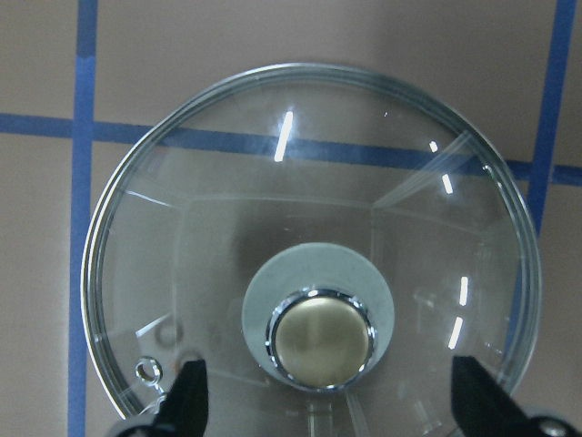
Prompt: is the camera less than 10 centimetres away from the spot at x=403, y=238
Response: Nope.

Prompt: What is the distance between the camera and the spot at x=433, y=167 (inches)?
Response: Approximately 9.1 inches.

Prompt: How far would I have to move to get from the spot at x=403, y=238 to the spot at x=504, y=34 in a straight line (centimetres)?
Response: Approximately 12.1 centimetres.

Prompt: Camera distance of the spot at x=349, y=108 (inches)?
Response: Approximately 9.0 inches.

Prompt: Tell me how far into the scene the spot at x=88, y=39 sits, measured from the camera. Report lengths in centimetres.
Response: Approximately 23.0 centimetres.

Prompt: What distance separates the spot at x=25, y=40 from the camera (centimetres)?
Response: Approximately 23.2 centimetres.

